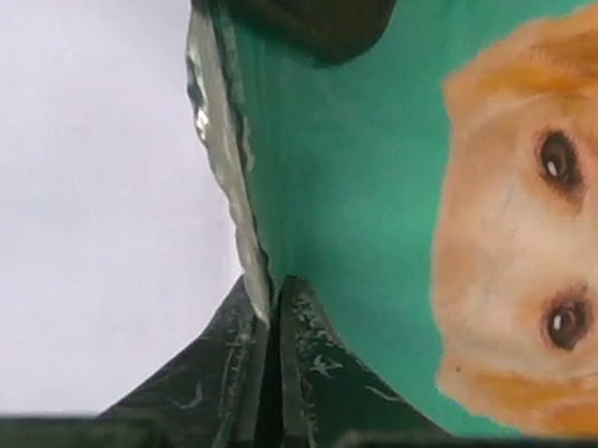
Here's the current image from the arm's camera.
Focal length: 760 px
Query: Guess how far point [412, 136] is from the lens.
Result: 16.1 cm.
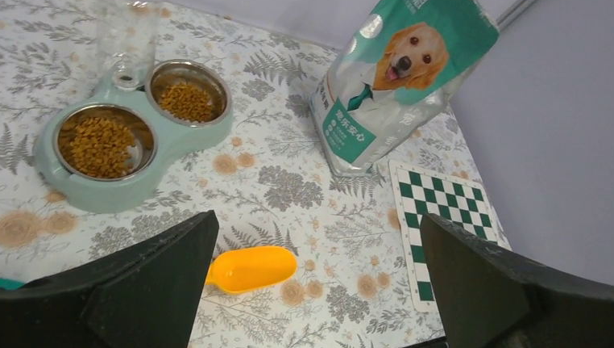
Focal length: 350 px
Query: Guess how far point [144, 98] is from the lens.
Result: 52.4 cm.
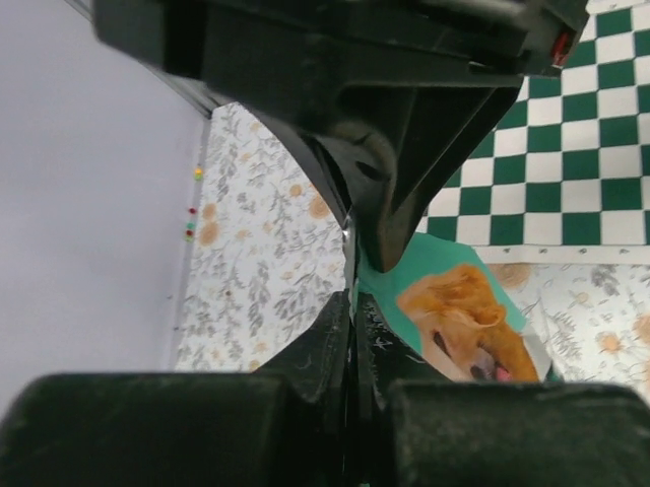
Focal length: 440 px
Query: Guess how far point [157, 198] is from the lens.
Result: 71.3 cm.
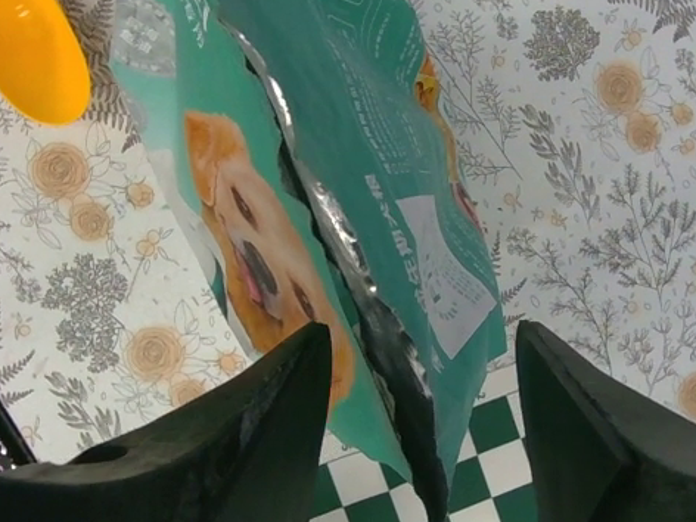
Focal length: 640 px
Query: Guess how far point [665, 375] is from the lens.
Result: 50.0 cm.
